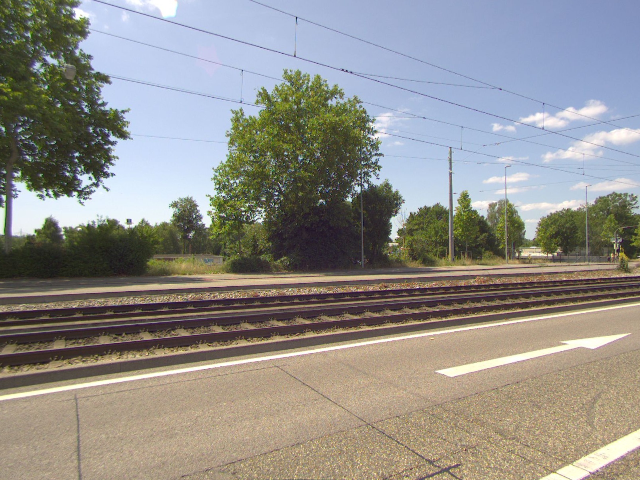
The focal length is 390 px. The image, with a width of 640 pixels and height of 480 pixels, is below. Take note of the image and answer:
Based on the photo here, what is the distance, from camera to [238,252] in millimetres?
27952

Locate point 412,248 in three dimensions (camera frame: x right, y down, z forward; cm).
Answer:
(906, 80, 3907)

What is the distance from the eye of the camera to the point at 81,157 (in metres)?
22.2

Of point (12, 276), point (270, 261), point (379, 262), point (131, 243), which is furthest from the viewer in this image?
point (379, 262)

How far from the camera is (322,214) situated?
29.9 m

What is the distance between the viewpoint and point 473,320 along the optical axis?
7.81m

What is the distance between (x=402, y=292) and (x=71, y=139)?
68.1 ft

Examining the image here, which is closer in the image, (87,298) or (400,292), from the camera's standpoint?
(87,298)

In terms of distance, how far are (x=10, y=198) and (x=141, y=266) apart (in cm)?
750

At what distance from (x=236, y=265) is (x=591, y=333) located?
22442 millimetres

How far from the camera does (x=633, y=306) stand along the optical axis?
399 inches

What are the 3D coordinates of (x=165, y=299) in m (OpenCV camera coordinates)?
(-4.46, 1.64, 11.20)

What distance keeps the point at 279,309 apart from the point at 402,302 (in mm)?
3727

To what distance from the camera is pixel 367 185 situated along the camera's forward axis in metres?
35.0

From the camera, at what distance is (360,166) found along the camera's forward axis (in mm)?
31477

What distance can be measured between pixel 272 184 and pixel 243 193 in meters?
2.38

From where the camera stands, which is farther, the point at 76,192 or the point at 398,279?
the point at 76,192

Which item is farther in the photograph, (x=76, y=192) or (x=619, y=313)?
(x=76, y=192)

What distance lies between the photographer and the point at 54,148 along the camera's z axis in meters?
22.3

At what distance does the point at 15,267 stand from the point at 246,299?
15.8 metres

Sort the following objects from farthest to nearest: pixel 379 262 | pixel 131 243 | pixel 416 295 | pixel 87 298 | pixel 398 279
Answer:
pixel 379 262 → pixel 131 243 → pixel 398 279 → pixel 416 295 → pixel 87 298

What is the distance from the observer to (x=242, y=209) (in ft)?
89.9

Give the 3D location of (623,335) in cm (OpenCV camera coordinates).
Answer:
(518, 157, 696)
